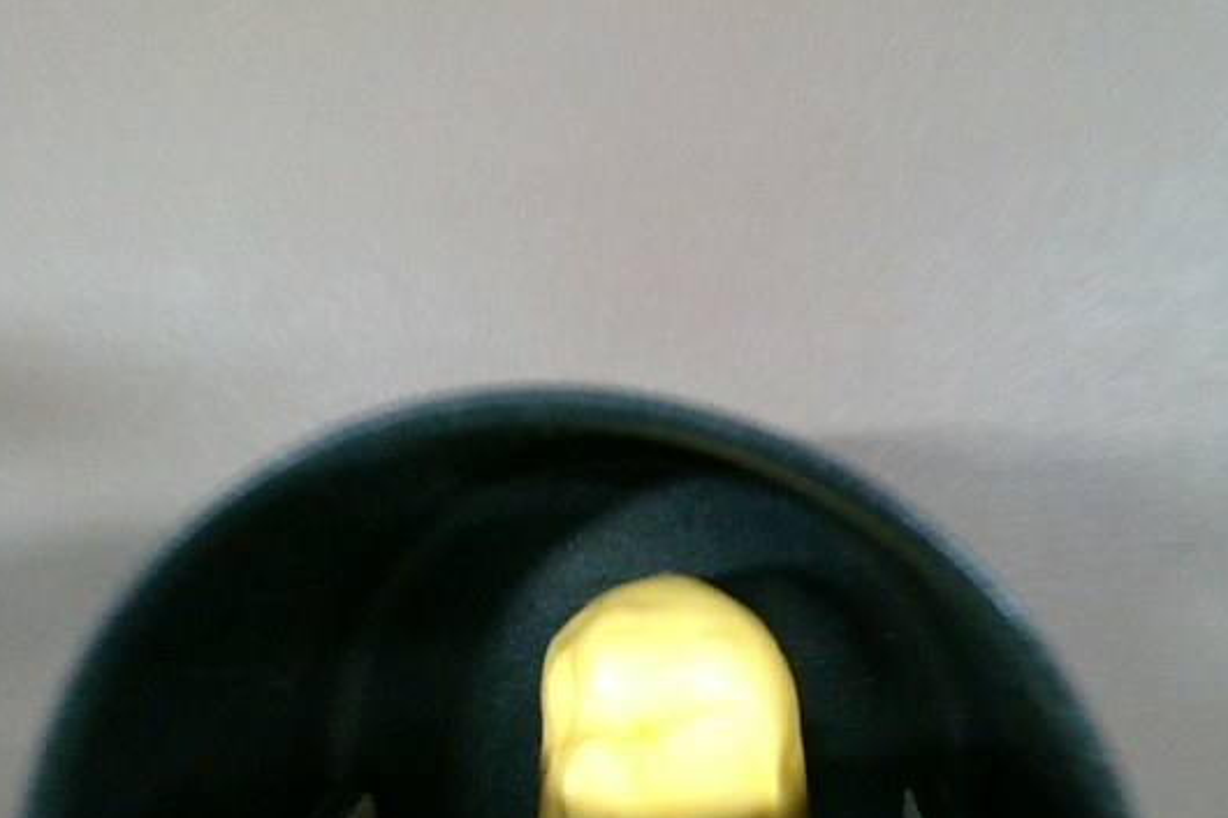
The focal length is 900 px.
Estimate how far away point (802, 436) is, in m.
0.205
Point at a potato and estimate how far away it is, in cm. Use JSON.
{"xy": [668, 791], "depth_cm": 14.9}
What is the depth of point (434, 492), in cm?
17.5
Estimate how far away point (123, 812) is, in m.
0.149
